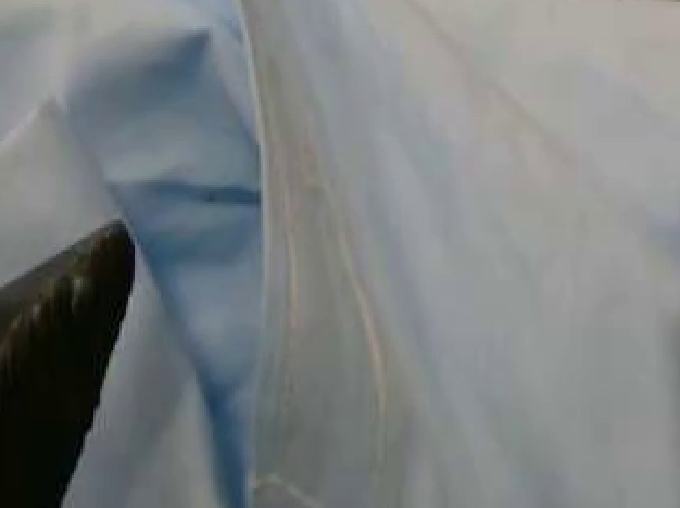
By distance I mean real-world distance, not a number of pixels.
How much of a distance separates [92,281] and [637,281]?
0.432ft

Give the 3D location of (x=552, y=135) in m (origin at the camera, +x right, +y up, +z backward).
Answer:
(0.060, 0.025, -0.196)

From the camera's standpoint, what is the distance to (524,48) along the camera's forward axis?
0.22 m

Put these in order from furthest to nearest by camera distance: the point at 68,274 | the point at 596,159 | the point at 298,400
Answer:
the point at 596,159, the point at 298,400, the point at 68,274

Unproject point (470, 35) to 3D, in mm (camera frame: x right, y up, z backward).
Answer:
(41, 52, -221)

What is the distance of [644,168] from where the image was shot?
19.5 centimetres

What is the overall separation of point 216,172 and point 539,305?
0.266 ft

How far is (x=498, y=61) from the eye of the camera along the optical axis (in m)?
0.21

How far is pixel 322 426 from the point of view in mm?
144

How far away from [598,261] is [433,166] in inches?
1.77

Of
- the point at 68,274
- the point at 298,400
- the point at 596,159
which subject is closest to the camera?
the point at 68,274

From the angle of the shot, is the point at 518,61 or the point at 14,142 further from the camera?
the point at 518,61

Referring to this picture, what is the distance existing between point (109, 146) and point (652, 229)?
138 mm

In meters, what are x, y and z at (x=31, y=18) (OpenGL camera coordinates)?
(-0.069, 0.039, -0.159)

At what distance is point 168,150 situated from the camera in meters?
0.17

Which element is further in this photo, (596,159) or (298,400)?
(596,159)

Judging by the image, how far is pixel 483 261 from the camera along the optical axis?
17.2 cm

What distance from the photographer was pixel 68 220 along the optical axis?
0.14m

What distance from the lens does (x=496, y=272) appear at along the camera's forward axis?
17.1 cm

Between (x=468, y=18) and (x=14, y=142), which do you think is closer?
(x=14, y=142)

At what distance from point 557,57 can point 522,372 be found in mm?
87

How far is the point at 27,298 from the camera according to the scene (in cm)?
9.5

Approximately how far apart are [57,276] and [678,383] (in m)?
0.14
